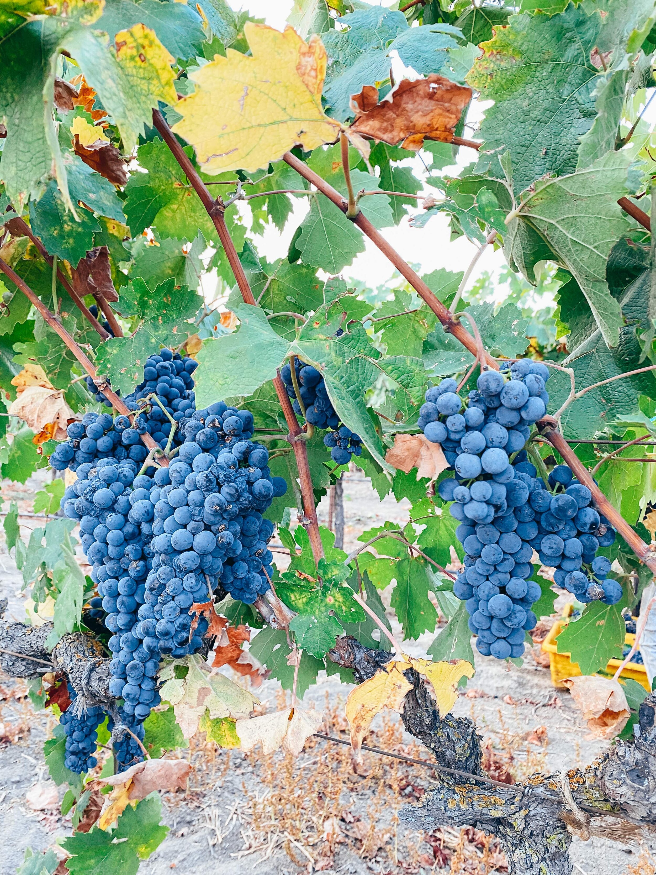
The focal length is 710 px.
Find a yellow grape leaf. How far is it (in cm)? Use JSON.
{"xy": [257, 102], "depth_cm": 31.9}
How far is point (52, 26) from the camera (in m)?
0.323
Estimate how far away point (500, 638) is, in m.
0.435
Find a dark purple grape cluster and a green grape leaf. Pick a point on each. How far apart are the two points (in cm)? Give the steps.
Dark purple grape cluster: pixel (511, 506), depth ≈ 40.5 cm
Green grape leaf: pixel (584, 228), depth ≈ 39.6 cm
Gap across the image ≈ 16.0 cm
Depth gap = 40.5 − 39.6 = 0.9 cm
Straight-line distance = √(gap across the image² + depth gap²) = √(16.0² + 0.9²) = 16.0 cm
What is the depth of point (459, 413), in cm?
38.8
